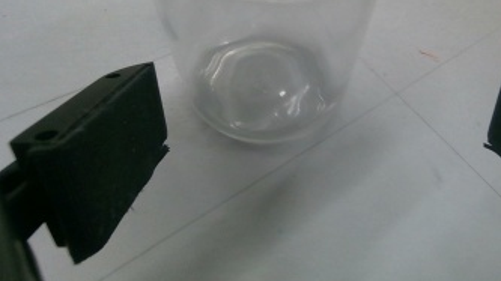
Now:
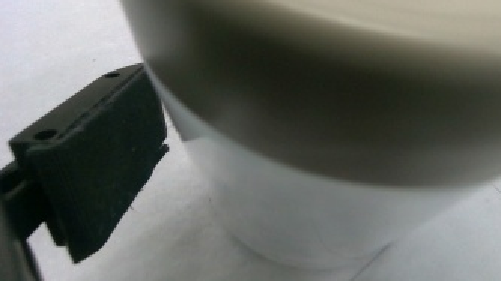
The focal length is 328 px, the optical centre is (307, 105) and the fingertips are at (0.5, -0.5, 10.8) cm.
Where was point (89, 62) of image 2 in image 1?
[100, 12]
